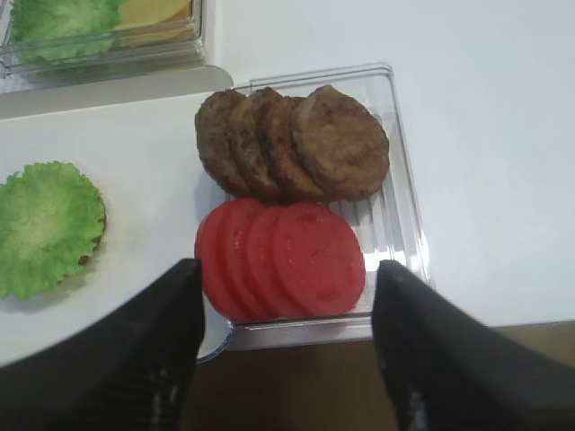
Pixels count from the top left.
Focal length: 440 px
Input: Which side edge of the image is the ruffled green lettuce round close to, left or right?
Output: left
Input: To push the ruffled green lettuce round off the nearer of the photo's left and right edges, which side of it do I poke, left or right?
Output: right
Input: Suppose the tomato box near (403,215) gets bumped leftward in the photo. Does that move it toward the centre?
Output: yes
